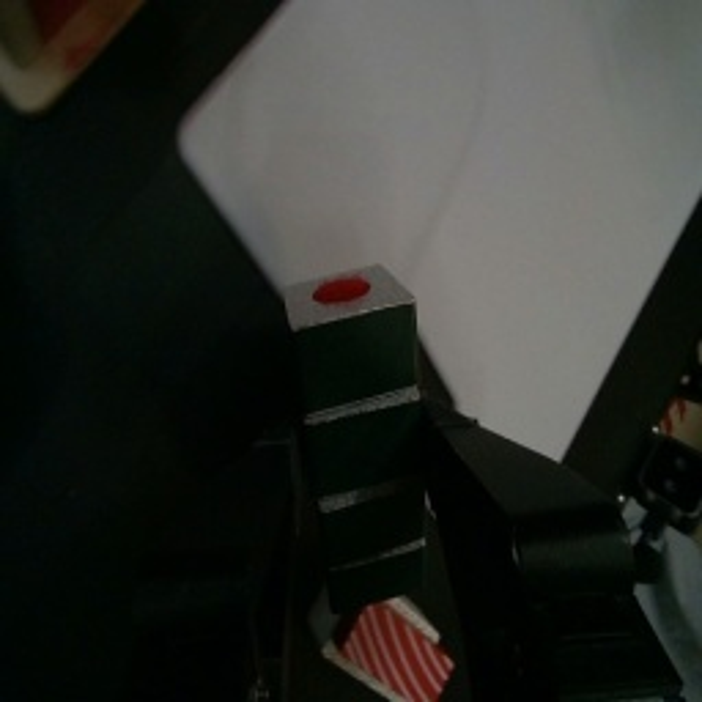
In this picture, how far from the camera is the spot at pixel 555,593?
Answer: 7.1cm
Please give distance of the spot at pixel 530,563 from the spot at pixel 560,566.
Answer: 0.5cm
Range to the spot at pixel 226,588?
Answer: 7.0cm
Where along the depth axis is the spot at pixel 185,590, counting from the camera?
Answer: 6.9cm
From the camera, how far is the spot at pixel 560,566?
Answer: 7.1cm
